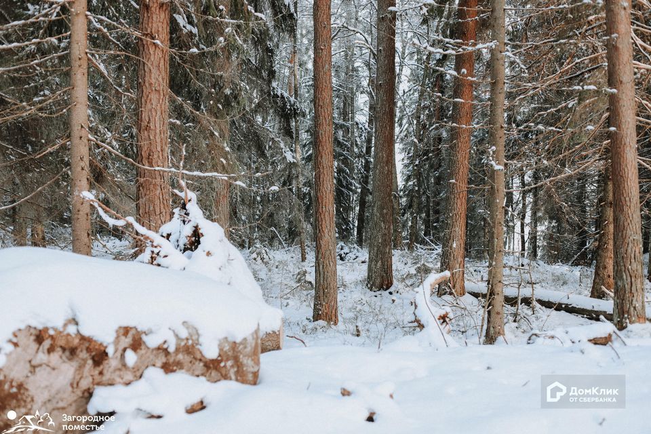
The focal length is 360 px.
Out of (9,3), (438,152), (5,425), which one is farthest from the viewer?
(438,152)

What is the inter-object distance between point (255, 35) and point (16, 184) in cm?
671

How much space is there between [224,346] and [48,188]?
8380 mm

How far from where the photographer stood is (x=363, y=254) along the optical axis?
15891 millimetres

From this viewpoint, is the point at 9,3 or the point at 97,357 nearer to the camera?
the point at 97,357

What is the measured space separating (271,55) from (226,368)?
31.7ft

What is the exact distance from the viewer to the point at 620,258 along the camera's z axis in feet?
17.7

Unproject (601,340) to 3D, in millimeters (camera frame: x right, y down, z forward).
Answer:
(2628, 1173, 3469)

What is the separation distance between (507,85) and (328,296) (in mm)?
6729

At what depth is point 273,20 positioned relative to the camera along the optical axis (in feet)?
31.2

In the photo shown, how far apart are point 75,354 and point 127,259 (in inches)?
162

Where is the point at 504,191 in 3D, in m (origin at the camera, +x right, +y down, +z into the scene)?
(2.63, -0.37, 5.36)

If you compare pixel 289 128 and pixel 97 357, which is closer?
pixel 97 357

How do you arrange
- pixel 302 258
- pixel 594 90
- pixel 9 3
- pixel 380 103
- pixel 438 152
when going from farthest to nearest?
1. pixel 438 152
2. pixel 302 258
3. pixel 380 103
4. pixel 9 3
5. pixel 594 90

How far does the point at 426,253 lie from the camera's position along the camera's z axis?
1417cm

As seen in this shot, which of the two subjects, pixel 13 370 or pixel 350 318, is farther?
pixel 350 318

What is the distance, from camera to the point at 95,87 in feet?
28.0

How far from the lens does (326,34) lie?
23.3 feet

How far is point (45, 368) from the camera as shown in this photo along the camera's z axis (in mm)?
1761

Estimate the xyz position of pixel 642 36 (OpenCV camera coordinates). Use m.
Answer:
(6.23, -3.54, 7.16)

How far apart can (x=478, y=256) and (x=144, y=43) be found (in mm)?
19651

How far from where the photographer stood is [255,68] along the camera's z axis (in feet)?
32.8

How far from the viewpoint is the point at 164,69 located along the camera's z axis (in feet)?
17.7
